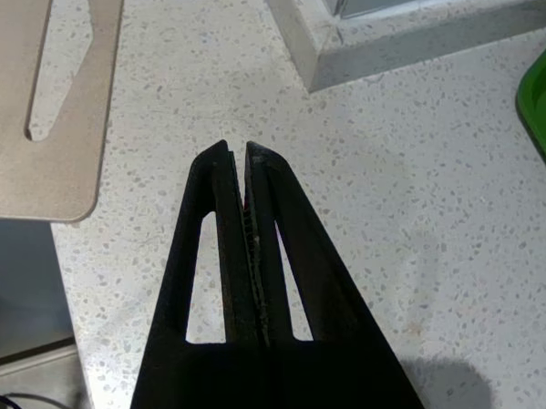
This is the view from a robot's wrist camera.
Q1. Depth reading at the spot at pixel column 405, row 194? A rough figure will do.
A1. ~0.36 metres

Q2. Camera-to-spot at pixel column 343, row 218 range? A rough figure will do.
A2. ~0.35 metres

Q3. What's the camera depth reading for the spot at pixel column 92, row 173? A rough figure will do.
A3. ~0.33 metres

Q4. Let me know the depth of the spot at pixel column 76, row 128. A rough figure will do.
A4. ~0.34 metres

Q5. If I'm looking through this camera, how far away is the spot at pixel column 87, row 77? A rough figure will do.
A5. ~0.36 metres

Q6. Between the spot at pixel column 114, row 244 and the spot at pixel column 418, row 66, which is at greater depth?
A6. The spot at pixel column 418, row 66

